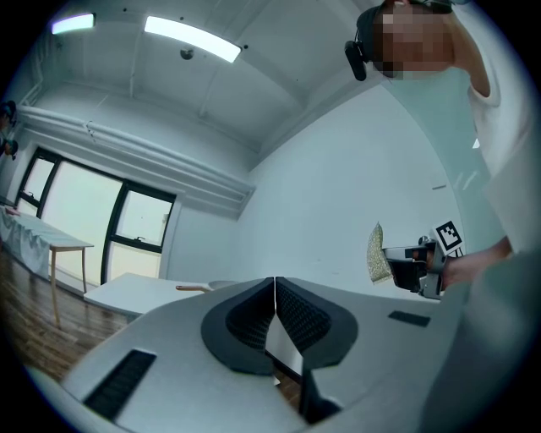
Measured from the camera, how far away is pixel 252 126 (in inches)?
83.56

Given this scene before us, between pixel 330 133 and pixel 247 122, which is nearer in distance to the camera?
pixel 330 133

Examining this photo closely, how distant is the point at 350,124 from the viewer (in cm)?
86.5

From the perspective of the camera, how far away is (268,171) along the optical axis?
5.718 feet

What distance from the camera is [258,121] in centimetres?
202.1

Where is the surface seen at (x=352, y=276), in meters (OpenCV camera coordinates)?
(0.471, 0.357, 0.628)

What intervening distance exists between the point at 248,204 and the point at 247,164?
2.940 feet

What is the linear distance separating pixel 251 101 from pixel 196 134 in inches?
41.59

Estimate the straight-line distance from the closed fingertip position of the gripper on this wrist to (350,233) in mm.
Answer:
778

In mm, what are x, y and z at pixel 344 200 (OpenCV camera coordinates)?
(498, -107, 804)

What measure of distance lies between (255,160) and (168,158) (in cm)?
159.4

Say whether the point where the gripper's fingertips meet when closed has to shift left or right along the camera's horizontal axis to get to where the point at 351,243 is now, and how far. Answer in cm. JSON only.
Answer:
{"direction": "right", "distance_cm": 47.5}

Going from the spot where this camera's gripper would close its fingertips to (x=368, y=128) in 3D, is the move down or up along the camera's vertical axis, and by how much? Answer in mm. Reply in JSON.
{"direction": "up", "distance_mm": 730}

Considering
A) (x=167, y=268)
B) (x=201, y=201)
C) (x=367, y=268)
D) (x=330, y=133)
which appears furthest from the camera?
(x=201, y=201)

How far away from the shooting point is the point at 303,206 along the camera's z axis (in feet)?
3.53

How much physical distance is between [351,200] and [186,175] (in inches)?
79.31

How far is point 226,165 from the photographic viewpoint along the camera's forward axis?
2.03m

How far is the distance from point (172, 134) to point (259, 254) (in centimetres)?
220.8

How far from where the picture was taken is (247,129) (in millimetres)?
2191

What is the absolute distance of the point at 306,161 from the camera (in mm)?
1198

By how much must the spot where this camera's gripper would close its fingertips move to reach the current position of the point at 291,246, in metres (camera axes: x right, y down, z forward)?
(0.159, 0.212, 0.961)

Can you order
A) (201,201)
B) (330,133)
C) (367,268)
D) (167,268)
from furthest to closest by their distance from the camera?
(201,201)
(167,268)
(330,133)
(367,268)

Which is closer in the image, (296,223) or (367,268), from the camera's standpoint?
(367,268)

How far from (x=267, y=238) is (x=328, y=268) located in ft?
2.40

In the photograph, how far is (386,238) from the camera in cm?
54.6

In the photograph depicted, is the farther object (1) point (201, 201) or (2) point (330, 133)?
(1) point (201, 201)

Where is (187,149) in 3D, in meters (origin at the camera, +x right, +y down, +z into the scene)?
(-1.302, -1.025, 1.630)
